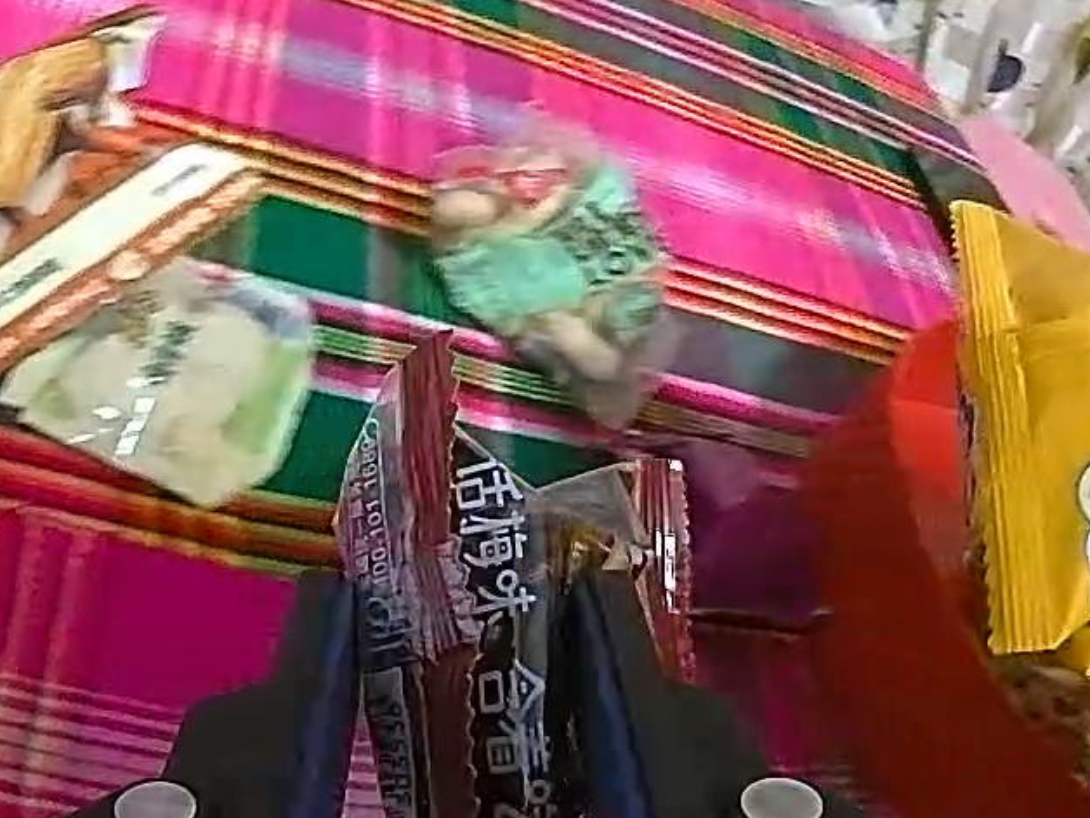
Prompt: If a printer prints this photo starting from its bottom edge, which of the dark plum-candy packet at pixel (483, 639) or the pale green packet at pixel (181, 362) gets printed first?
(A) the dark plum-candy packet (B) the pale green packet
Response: A

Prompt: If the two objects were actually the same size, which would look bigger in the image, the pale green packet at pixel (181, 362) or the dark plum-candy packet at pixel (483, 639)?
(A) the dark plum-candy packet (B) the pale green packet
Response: A

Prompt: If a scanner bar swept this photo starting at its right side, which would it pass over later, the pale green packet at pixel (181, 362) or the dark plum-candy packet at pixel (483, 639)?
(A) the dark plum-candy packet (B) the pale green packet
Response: B

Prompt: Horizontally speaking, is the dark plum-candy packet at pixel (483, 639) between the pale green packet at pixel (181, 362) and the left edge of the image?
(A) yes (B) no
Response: B

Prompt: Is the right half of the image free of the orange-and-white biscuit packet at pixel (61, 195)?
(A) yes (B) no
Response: A

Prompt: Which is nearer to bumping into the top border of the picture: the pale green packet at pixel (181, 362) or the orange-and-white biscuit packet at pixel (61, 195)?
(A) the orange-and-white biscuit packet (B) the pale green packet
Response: A

